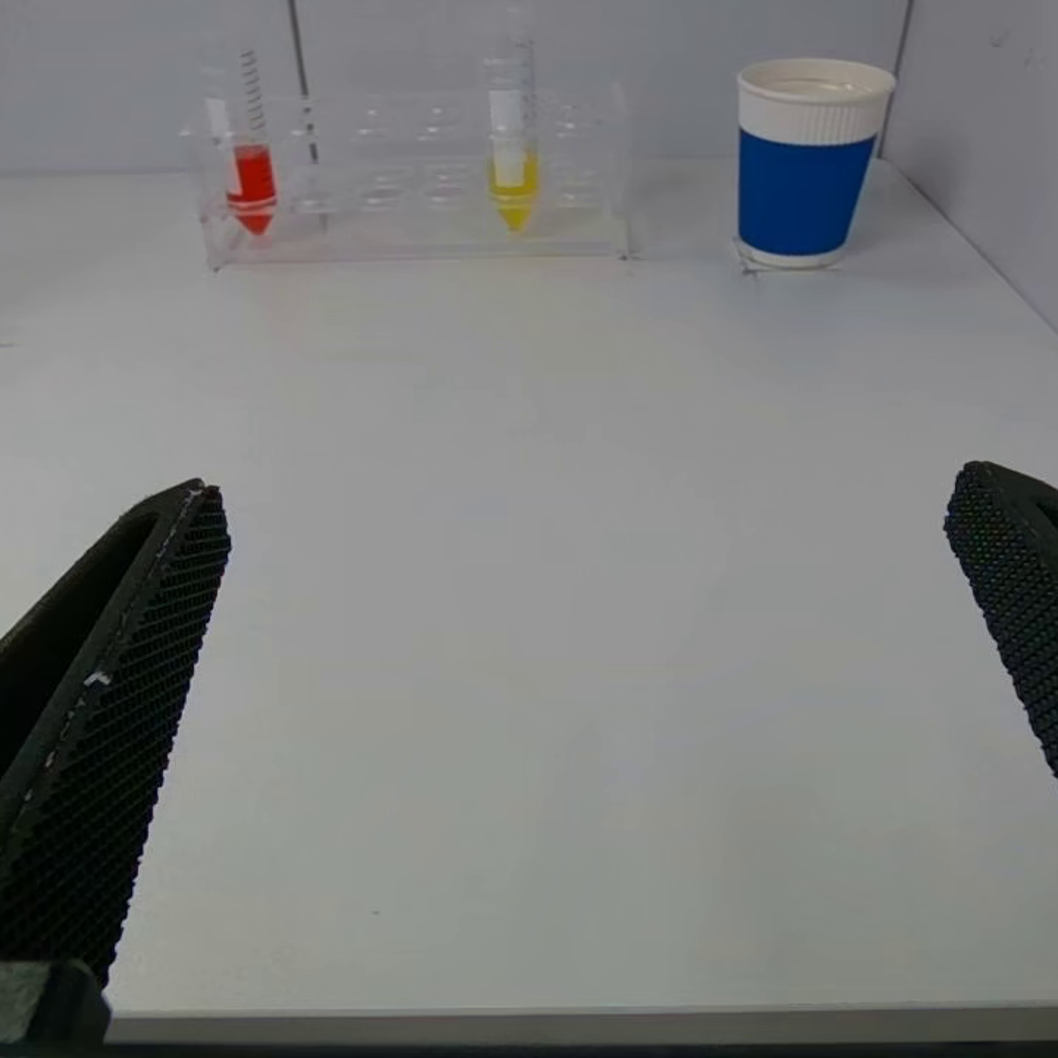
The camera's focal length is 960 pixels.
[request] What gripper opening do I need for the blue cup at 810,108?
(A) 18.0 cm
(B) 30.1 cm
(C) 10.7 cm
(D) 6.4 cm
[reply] (D)
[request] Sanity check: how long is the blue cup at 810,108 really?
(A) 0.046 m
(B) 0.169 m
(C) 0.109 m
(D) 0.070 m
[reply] (C)
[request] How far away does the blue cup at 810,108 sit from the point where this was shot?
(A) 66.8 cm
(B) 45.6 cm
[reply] (B)
